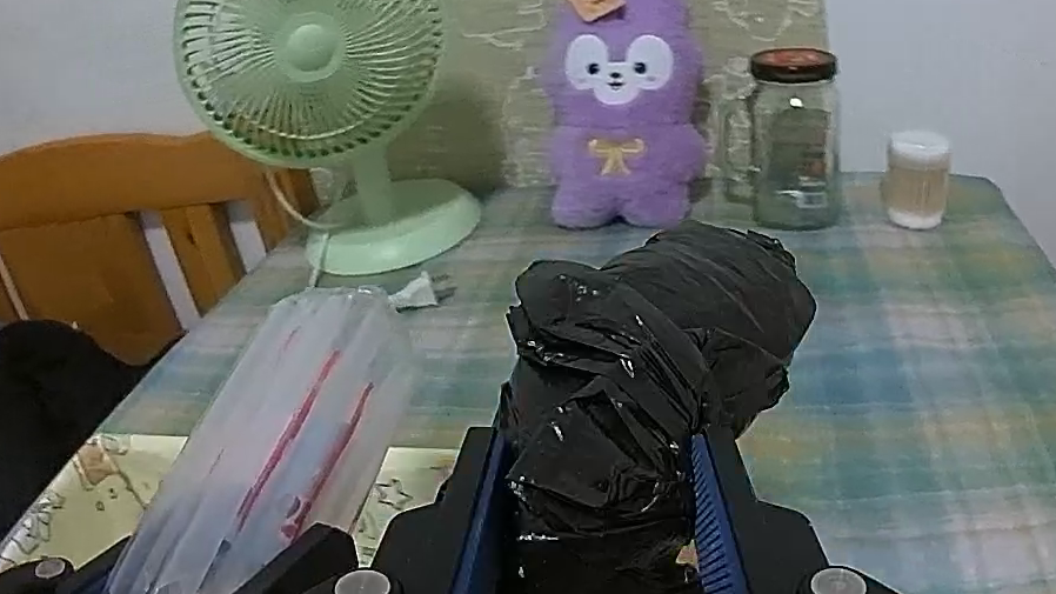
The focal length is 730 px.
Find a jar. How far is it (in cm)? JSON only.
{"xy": [795, 81], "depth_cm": 53.6}
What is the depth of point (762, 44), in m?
0.64
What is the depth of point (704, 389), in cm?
12.3
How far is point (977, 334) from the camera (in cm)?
43.4
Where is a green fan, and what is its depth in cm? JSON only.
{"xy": [312, 22], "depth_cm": 47.1}
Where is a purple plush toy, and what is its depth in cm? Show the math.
Position in the image: (619, 75)
Endpoints: (551, 104), (694, 99)
Size in the image = √((694 − 551)² + (104 − 99)²) = 143 px
Actual size ≈ 12.2 cm
Depth = focal length × actual size / size in the image = 730 × 12.2 / 143 = 62.3 cm
